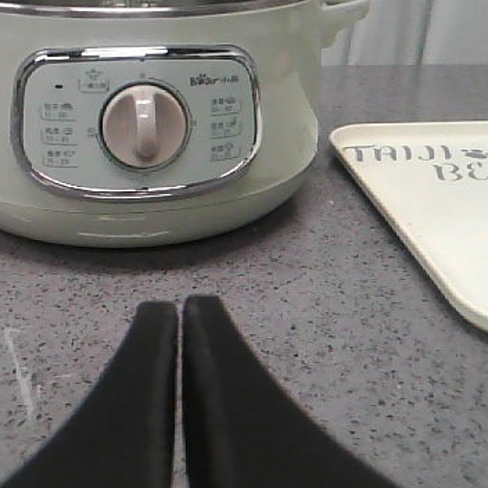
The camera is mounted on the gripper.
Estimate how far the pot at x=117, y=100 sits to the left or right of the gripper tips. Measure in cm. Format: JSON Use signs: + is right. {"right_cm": -2.2}
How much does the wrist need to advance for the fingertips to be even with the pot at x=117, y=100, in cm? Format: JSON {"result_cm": 19.9}
